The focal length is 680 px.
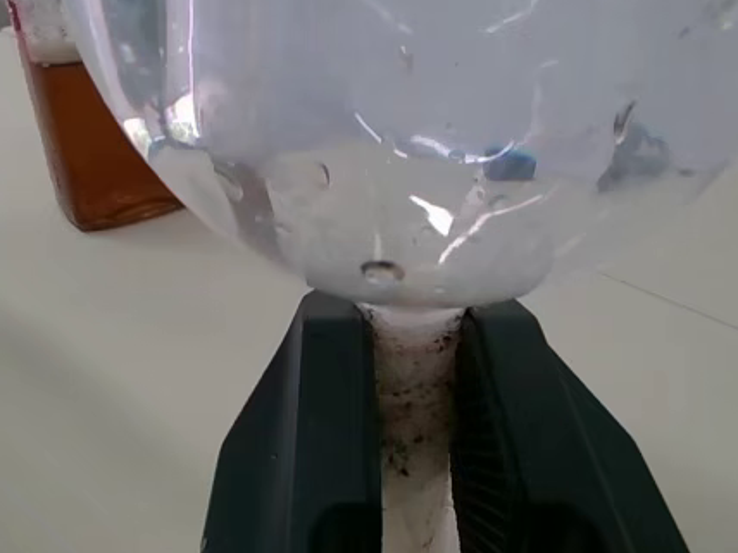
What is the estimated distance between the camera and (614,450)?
0.221 feet

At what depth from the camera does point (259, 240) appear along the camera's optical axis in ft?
0.239

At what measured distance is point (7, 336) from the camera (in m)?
0.203

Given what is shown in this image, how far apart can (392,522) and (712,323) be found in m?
0.161

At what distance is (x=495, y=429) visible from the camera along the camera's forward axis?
0.067 metres

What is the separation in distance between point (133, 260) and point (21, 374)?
0.065 metres

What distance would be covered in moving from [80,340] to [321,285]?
0.152 m

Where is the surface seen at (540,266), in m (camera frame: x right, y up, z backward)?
(0.018, 0.001, -0.072)

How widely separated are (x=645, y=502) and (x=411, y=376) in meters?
0.027

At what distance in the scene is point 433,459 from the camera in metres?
0.083

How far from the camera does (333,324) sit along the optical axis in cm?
7.5

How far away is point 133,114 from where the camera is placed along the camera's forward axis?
0.075 meters

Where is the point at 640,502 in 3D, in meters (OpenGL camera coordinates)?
(0.025, -0.021, -0.064)

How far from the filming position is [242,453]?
0.064m

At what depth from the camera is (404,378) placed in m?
0.079

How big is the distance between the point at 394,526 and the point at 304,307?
0.029 m

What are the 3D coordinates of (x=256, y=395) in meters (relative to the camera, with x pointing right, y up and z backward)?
(-0.012, -0.012, -0.070)

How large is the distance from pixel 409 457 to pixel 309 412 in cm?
2.1

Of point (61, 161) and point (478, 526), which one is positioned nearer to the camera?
point (478, 526)
